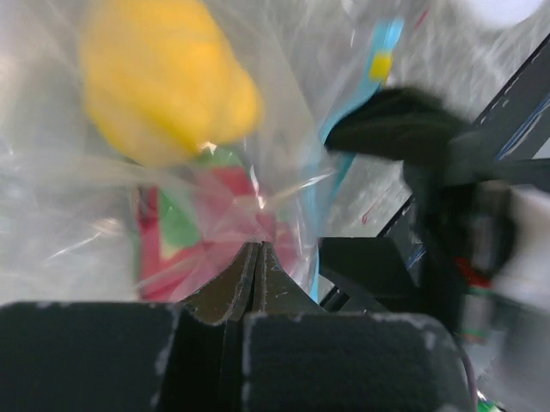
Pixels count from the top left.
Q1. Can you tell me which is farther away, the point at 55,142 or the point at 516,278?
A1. The point at 55,142

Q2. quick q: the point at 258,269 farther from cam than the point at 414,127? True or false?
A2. False

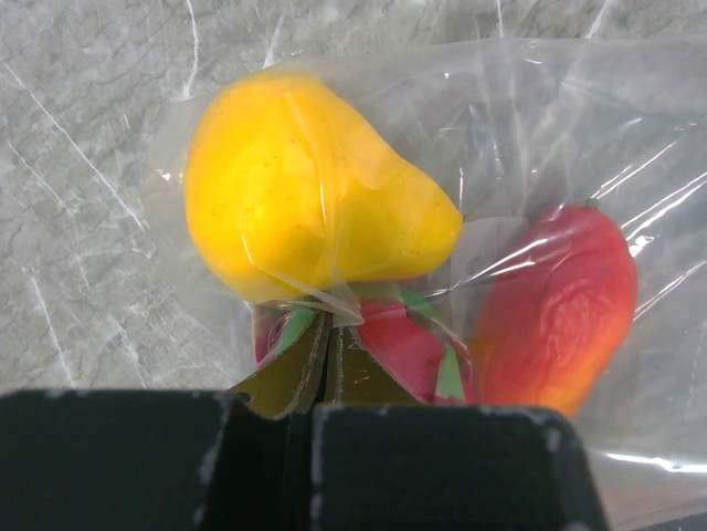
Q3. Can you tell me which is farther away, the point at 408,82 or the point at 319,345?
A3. The point at 408,82

